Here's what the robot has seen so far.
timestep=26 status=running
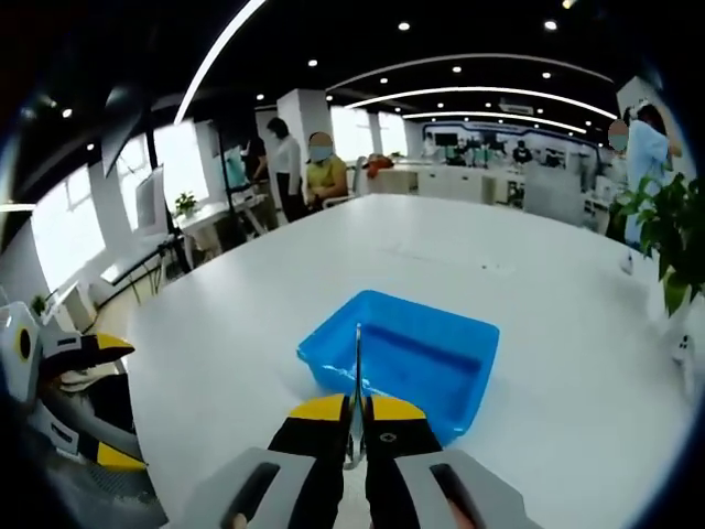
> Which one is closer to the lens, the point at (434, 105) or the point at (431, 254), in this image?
The point at (431, 254).
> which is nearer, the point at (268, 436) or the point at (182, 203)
The point at (268, 436).
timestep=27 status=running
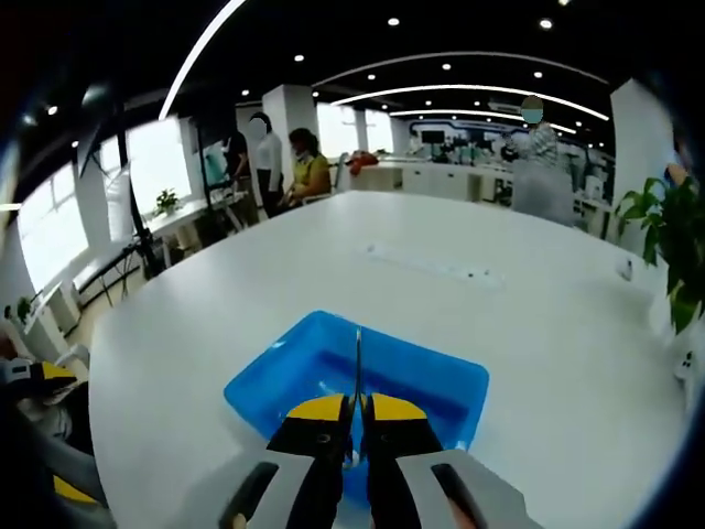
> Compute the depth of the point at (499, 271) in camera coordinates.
34.8 centimeters.
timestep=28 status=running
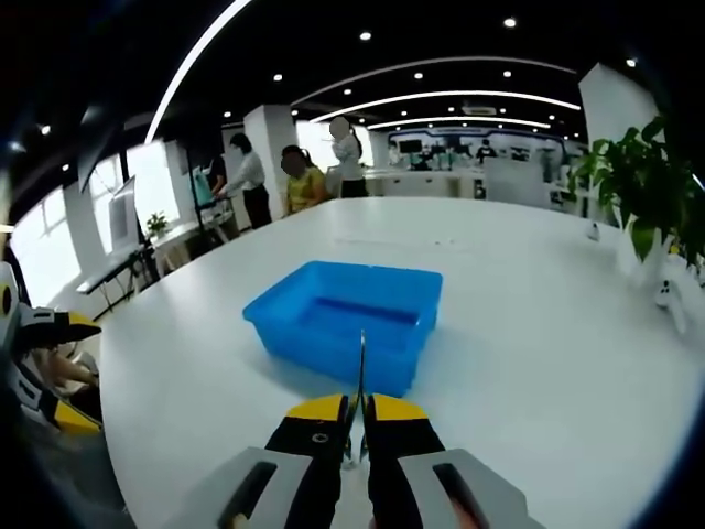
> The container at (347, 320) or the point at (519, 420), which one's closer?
The point at (519, 420).
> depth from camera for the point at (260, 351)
23.3 centimeters.
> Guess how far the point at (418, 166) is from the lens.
488.1 centimeters.
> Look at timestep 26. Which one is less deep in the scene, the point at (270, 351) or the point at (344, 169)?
The point at (270, 351).
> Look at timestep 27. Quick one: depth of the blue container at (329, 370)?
21.7 centimeters.
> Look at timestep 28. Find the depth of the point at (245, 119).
321.4 centimeters.
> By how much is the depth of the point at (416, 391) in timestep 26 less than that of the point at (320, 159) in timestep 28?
502.9 centimeters.
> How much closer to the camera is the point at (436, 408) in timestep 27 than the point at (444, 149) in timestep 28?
436.8 centimeters.
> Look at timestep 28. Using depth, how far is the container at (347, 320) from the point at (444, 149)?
570.8 centimeters.
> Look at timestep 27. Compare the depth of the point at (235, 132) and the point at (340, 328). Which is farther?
The point at (235, 132).
